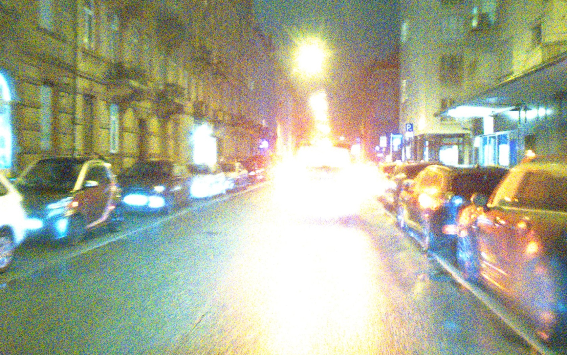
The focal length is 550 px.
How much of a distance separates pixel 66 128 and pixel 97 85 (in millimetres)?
3151

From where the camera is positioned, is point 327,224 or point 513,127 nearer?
point 327,224

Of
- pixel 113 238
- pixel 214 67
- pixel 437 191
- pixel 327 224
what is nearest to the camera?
pixel 437 191

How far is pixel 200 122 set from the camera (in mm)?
34628

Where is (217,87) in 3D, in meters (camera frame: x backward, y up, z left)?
(-44.32, 6.95, 5.36)

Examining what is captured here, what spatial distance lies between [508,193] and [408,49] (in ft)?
150

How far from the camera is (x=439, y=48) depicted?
4043 centimetres

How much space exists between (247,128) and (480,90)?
3871 cm

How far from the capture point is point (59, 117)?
741 inches

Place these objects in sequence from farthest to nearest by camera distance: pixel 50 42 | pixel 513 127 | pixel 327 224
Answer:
pixel 513 127
pixel 50 42
pixel 327 224

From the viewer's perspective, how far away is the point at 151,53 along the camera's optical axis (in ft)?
93.0

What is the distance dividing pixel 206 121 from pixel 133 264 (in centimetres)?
2704

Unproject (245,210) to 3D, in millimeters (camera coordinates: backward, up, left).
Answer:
(-16438, -941, 1145)

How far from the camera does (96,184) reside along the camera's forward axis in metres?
10.6

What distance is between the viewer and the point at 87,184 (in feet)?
34.2

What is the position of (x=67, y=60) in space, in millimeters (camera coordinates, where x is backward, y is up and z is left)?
(-19169, 3883, 7535)

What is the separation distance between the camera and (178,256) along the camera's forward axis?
881 centimetres

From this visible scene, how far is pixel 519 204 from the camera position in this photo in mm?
5886

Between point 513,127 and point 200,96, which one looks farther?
point 200,96

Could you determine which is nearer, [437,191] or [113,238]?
[437,191]

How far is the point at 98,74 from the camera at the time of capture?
21.7 meters

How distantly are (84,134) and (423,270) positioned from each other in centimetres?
1599

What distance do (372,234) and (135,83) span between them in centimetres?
1486
